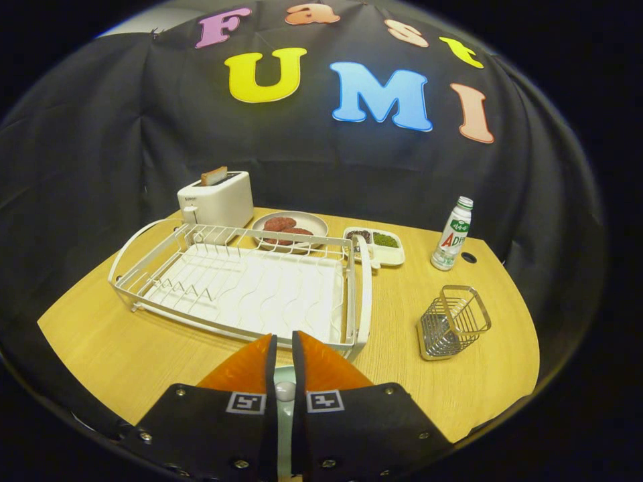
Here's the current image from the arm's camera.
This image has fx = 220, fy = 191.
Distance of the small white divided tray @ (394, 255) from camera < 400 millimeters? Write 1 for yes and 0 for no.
0
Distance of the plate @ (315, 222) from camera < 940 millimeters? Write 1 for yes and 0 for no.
1
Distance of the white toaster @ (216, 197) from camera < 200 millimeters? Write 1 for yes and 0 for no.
0
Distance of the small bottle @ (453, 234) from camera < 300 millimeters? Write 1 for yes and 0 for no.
0
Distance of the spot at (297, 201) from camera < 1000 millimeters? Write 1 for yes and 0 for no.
1
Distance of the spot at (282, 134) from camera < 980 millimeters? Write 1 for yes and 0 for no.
1
